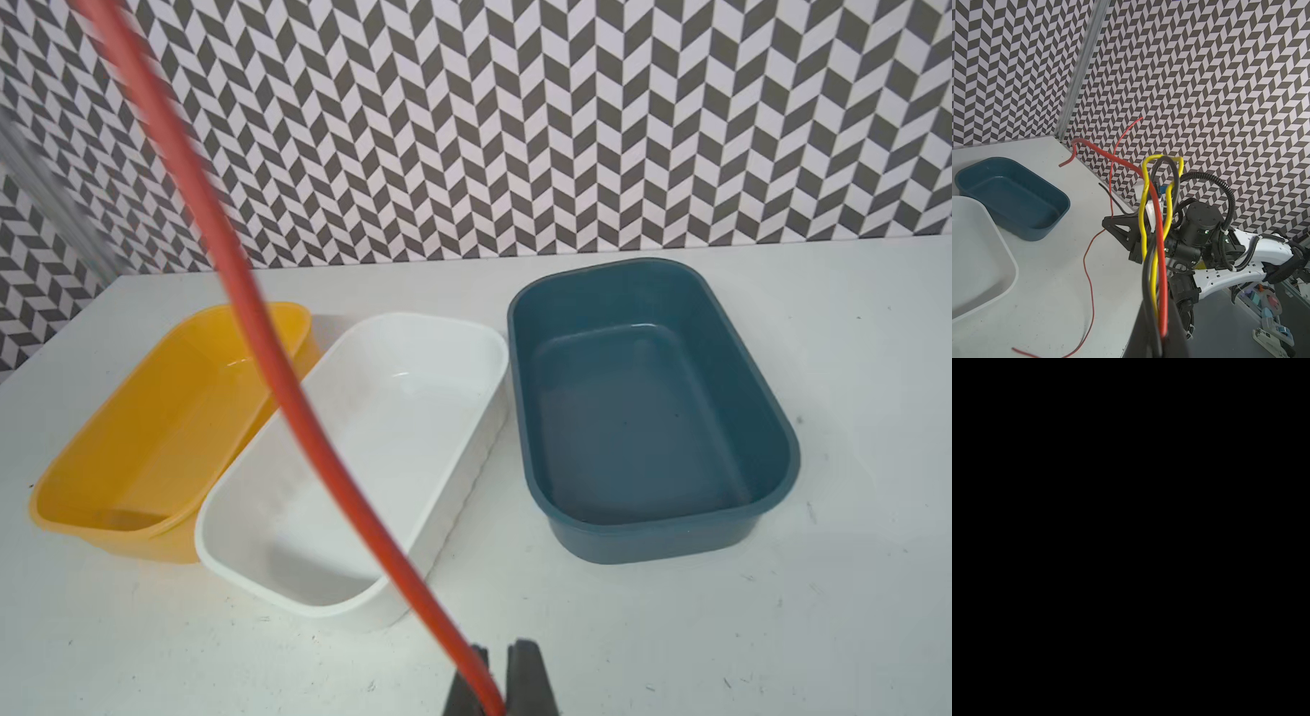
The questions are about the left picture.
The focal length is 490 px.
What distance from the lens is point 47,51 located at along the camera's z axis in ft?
1.942

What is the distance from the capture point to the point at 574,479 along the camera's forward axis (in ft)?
1.251

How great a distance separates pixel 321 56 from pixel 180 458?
0.415 meters

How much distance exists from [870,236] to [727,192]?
15.2cm

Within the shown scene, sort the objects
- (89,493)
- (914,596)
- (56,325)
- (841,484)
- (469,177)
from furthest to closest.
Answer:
(56,325), (469,177), (89,493), (841,484), (914,596)

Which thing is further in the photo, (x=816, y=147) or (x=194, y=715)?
(x=816, y=147)

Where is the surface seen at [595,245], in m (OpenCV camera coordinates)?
(0.146, -0.124, 0.591)

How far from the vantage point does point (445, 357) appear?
1.554ft

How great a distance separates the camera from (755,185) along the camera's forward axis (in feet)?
1.671

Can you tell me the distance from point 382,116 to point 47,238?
57.4 centimetres

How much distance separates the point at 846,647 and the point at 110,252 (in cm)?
99.1

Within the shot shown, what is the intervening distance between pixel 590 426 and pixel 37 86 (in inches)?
30.29

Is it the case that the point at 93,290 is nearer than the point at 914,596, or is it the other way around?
the point at 914,596

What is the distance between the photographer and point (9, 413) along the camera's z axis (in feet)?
2.095

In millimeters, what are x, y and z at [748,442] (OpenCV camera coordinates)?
(193, 57, 340)

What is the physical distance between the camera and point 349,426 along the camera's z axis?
46.1 centimetres

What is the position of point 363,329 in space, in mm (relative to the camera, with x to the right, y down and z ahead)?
(-107, -24, 472)

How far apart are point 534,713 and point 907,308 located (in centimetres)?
53.0

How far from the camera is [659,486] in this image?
1.167 feet

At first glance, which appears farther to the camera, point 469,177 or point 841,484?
point 469,177

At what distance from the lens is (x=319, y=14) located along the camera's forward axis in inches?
19.76

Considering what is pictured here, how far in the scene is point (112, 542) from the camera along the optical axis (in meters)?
0.358

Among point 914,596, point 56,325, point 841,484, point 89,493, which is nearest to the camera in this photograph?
point 914,596
